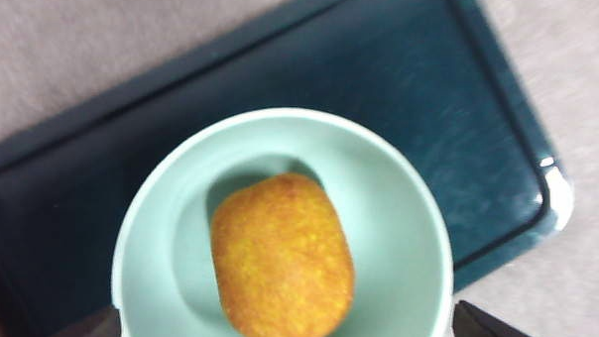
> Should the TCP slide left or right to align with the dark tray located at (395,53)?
Right.
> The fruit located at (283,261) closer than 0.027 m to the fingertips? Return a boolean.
False
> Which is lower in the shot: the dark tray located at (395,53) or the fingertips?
The fingertips.
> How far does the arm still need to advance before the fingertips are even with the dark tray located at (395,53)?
13.7 cm.
